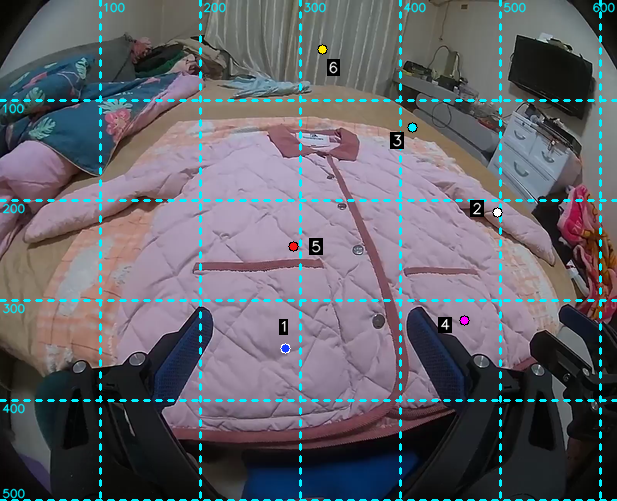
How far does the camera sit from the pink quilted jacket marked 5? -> about 28.5 cm
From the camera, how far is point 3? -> about 93.0 cm
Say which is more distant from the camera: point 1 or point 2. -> point 2
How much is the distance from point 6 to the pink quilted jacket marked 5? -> about 280.5 cm
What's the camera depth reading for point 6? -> about 200.3 cm
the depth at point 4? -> about 22.9 cm
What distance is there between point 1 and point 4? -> about 20.8 cm
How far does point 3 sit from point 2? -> about 68.6 cm
